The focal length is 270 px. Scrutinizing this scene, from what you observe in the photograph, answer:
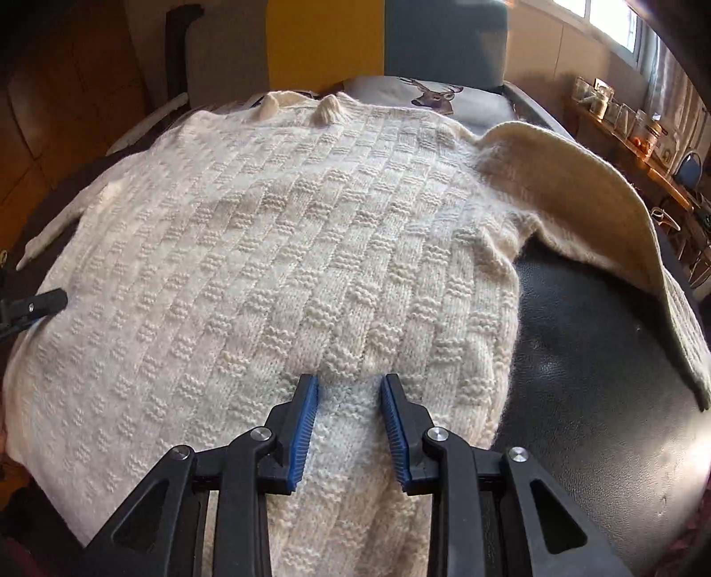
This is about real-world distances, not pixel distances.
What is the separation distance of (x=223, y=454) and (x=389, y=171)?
21.0cm

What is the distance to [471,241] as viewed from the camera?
0.479 feet

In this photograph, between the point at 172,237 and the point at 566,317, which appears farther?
the point at 172,237

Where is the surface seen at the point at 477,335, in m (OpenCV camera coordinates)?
(0.060, 0.013, 0.119)

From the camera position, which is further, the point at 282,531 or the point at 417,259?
the point at 417,259

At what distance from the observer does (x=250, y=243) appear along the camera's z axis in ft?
0.542

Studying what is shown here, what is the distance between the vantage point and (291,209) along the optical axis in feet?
0.577

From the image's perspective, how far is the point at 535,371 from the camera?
11.6 centimetres

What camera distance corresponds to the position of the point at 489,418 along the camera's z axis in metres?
0.101

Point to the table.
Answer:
(600, 400)

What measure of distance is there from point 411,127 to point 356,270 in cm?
20.4

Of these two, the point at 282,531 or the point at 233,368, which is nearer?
the point at 282,531

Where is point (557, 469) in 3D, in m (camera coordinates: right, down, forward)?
(0.103, 0.080, 0.089)

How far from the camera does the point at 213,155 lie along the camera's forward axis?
0.238 metres

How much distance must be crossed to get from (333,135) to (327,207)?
0.401 feet

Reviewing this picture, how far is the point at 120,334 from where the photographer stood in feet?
0.441

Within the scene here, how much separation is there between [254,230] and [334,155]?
4.07 inches

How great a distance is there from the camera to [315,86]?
0.675m
